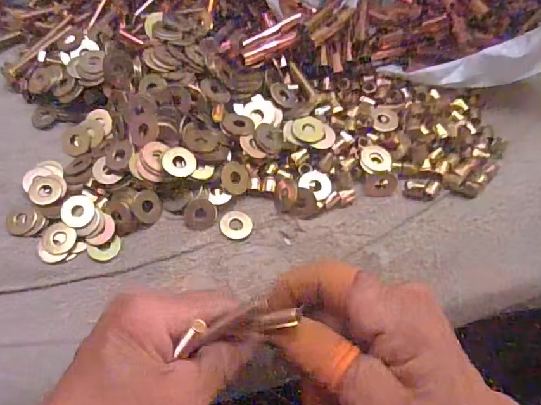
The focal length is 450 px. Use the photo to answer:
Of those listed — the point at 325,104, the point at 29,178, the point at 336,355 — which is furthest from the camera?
the point at 325,104

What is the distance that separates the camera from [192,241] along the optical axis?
276 millimetres

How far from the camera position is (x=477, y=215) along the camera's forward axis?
31.0cm

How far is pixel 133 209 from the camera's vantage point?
0.883 ft

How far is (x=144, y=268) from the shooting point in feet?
0.86

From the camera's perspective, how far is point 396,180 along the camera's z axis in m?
0.31

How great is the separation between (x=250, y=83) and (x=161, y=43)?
0.218 ft

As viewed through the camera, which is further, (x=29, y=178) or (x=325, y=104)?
(x=325, y=104)

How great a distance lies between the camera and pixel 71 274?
0.839ft

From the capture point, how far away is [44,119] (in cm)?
30.0

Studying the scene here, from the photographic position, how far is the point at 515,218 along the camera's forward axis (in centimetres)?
31.2

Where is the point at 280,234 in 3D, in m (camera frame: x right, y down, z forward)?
(0.005, 0.021, 0.290)

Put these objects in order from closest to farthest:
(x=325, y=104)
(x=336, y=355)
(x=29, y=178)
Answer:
(x=336, y=355) < (x=29, y=178) < (x=325, y=104)

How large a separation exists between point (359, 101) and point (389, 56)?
0.157ft

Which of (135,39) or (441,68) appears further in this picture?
(441,68)

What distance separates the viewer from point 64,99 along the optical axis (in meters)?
0.30

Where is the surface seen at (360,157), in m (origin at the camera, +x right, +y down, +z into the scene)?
(0.058, -0.030, 0.313)

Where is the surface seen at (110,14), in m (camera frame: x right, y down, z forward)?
(-0.118, -0.139, 0.318)

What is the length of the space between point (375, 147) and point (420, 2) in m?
0.12

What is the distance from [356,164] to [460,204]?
7.2 cm

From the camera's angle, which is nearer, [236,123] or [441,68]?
[236,123]

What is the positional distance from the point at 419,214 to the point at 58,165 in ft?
0.79

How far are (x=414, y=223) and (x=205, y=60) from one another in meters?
0.17
